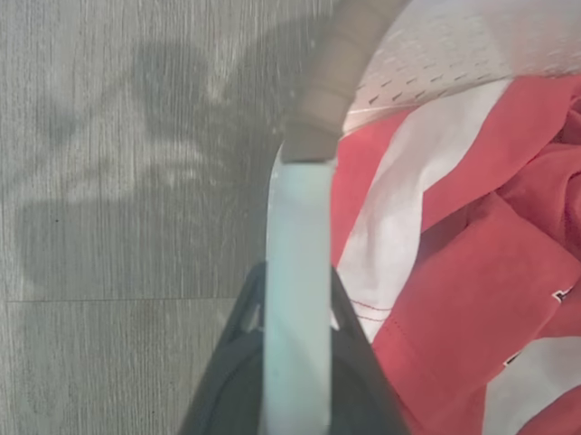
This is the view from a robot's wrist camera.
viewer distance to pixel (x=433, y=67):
16.9 centimetres
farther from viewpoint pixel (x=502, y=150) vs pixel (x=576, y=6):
Pixel (x=502, y=150)
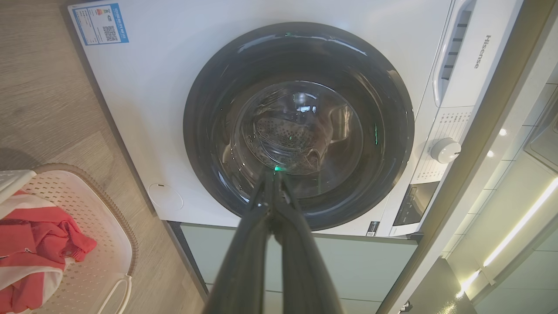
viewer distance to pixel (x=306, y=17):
34.8 centimetres
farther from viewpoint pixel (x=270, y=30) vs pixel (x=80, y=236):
Pixel (x=80, y=236)
